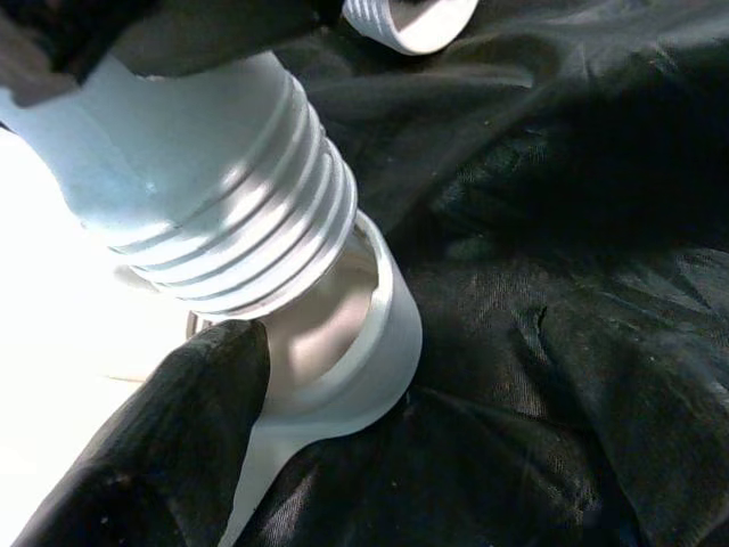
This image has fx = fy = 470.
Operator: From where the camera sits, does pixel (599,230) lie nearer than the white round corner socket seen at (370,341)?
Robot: no
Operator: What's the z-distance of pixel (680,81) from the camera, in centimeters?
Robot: 13 cm.
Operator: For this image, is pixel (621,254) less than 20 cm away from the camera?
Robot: yes
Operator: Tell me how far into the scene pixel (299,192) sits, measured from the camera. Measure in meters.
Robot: Around 0.07 m.
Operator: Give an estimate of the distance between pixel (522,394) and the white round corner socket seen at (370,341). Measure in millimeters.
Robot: Around 44 mm.
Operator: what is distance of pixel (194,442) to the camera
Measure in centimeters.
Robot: Maybe 6 cm.
